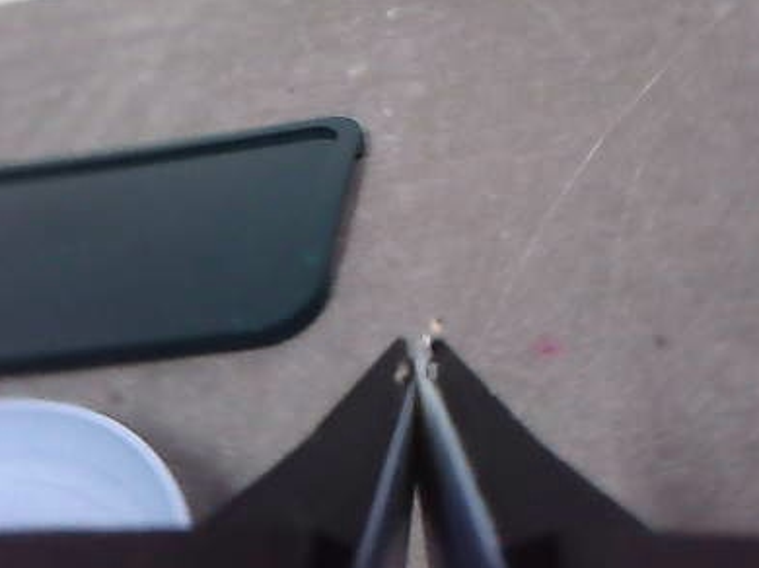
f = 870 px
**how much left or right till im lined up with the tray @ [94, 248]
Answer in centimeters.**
15 to the left

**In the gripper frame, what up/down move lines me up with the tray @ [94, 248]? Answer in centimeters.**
10 down

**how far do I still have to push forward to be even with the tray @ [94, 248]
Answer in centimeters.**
27

